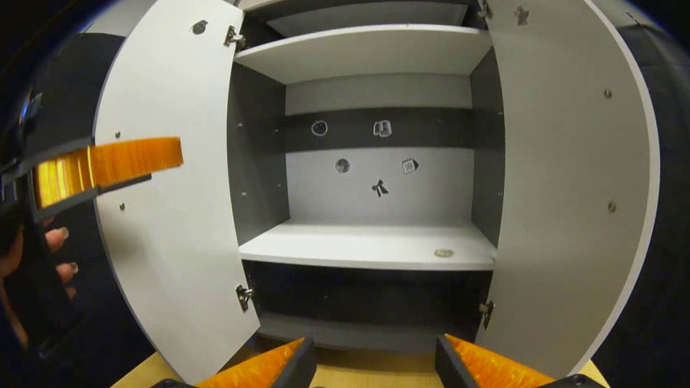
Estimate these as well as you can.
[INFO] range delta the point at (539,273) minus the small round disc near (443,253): -200 mm
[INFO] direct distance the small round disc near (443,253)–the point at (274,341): 478 mm
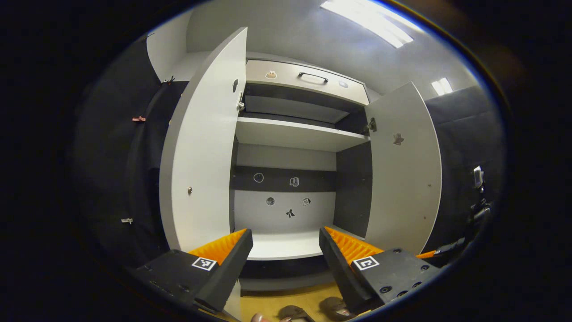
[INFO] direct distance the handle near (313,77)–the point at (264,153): 439 mm
